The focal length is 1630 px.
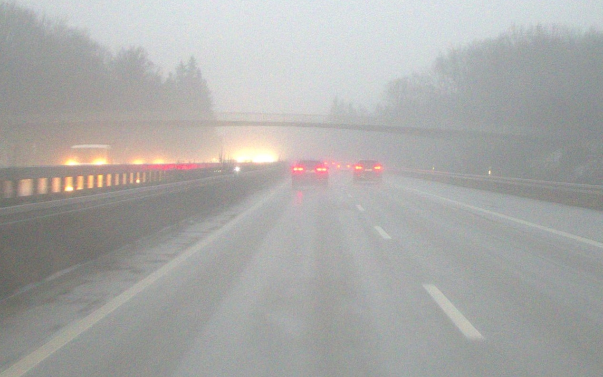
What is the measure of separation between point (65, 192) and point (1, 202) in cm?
498

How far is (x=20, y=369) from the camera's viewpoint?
11311 mm

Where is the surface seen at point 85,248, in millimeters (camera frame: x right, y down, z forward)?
(-2881, 798, 21837)

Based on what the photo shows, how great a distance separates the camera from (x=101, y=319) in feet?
50.1

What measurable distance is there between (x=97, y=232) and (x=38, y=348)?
9688 mm

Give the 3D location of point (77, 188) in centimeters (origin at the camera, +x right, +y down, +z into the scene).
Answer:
(-384, -1, 2803)

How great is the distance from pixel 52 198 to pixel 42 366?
1361 cm

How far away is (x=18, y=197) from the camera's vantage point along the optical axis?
74.2ft

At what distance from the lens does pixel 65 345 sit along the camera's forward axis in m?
13.5

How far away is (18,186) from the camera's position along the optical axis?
22809mm

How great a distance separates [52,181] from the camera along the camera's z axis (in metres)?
25.3

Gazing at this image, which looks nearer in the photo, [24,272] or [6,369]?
[6,369]

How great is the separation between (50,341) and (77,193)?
50.6ft

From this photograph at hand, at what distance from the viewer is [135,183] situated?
36.0 meters

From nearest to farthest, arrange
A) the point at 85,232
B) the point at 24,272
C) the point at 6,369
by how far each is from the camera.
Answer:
the point at 6,369
the point at 24,272
the point at 85,232

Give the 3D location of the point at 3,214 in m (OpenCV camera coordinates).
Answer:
(-3.97, 0.34, 21.81)

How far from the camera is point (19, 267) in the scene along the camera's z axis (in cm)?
1641

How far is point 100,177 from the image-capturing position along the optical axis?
101 ft

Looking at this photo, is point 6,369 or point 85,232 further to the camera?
point 85,232

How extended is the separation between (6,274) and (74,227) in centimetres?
676

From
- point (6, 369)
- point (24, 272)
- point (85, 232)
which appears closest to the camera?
point (6, 369)

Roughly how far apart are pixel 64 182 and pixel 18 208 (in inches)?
149

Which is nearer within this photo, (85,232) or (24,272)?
(24,272)
